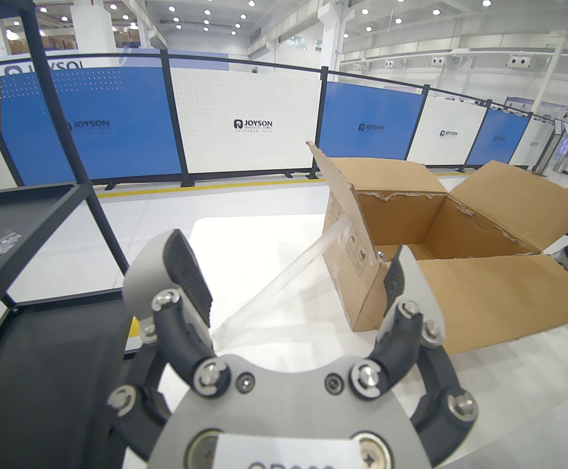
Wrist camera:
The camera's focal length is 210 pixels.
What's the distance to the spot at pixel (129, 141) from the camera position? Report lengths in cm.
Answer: Around 190.5 centimetres.
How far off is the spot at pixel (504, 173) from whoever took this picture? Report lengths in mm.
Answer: Around 416 millimetres.
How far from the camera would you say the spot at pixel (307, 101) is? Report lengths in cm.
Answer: Around 223.8 centimetres.
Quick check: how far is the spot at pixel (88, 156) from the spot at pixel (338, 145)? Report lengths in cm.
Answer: Around 262.5 centimetres.
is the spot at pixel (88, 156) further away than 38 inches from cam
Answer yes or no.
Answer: Yes.
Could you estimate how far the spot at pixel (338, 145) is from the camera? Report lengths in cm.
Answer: Around 262.1 centimetres.
